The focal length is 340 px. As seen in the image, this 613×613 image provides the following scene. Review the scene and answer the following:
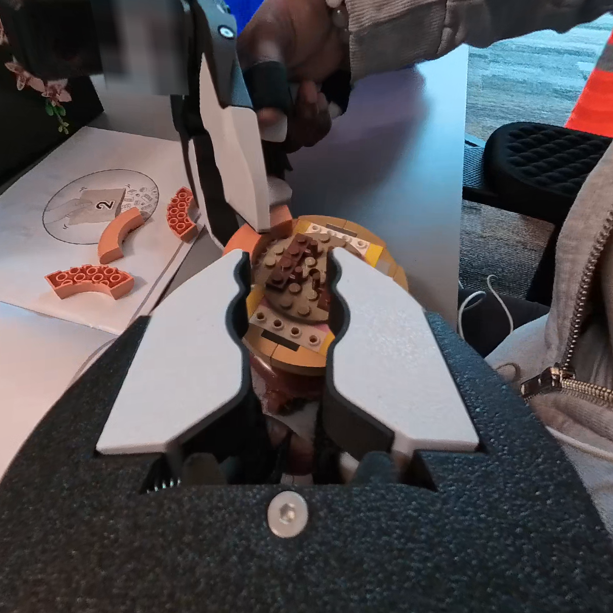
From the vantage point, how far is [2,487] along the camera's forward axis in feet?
0.190

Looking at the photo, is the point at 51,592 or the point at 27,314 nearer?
the point at 51,592

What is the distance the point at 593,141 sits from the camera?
1.133 ft

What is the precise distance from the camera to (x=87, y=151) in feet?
0.972

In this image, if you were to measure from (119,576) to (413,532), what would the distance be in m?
0.040

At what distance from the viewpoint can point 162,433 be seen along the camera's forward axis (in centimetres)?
6.6

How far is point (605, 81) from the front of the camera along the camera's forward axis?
3.074 ft

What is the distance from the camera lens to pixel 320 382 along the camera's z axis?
6.19 inches

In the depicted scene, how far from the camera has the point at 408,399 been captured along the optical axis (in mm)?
73

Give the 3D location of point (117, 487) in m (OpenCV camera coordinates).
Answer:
(-0.032, 0.030, 0.058)

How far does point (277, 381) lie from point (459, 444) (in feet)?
0.342

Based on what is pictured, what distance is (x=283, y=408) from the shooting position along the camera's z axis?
0.183 m

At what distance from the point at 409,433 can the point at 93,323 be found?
20.6 cm

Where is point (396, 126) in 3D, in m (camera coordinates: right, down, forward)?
(0.089, -0.183, 0.333)

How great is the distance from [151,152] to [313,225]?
0.730 ft

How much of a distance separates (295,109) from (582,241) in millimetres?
159

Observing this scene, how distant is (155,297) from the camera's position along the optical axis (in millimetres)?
219

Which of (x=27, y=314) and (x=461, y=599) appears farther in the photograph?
(x=27, y=314)

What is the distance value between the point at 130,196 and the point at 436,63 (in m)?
0.398

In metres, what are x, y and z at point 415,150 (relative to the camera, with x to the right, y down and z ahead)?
(0.100, -0.147, 0.312)
